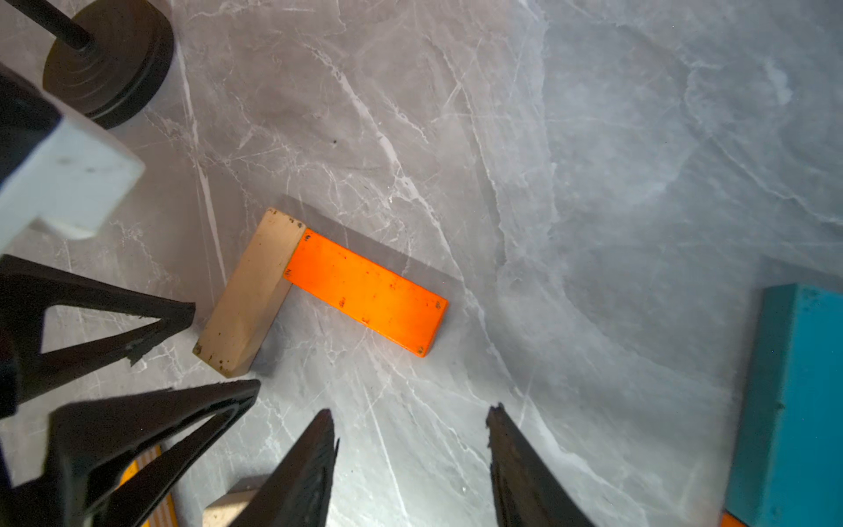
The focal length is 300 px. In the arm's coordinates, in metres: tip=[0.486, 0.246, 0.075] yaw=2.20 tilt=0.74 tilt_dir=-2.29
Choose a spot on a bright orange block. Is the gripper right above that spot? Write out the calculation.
Bright orange block: pixel (347, 280)
Spot straight below the gripper: (436, 394)
Gap right in the image ≈ -0.045 m
Gap up in the image ≈ 0.054 m
Image right, in the arm's axes = (cos(yaw), sin(yaw)) = (cos(2.20), sin(2.20)) = (-0.589, 0.808)
Image up, in the arm's axes = (-sin(yaw), cos(yaw)) = (-0.808, -0.589)
Move = gap right · image right + gap up · image up = -0.045 · (-0.589, 0.808) + 0.054 · (-0.808, -0.589) = (-0.017, -0.068) m
Target = tip + move = (0.486, 0.246) + (-0.017, -0.068) = (0.469, 0.178) m
Length of the move = √((-0.017)² + (-0.068)²) = 0.070 m
Lined up (within 0.02 m)? 0.070 ≥ 0.02, so no
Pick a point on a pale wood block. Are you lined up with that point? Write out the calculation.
Pale wood block: pixel (247, 308)
Spot straight below the gripper: (436, 394)
Gap right in the image ≈ -0.103 m
Gap up in the image ≈ 0.040 m
Image right, in the arm's axes = (cos(yaw), sin(yaw)) = (cos(2.20), sin(2.20)) = (-0.589, 0.808)
Image up, in the arm's axes = (-sin(yaw), cos(yaw)) = (-0.808, -0.589)
Move = gap right · image right + gap up · image up = -0.103 · (-0.589, 0.808) + 0.040 · (-0.808, -0.589) = (0.028, -0.107) m
Target = tip + move = (0.486, 0.246) + (0.028, -0.107) = (0.514, 0.139) m
Length of the move = √(0.028² + (-0.107)²) = 0.111 m
Lined up (within 0.02 m)? 0.111 ≥ 0.02, so no
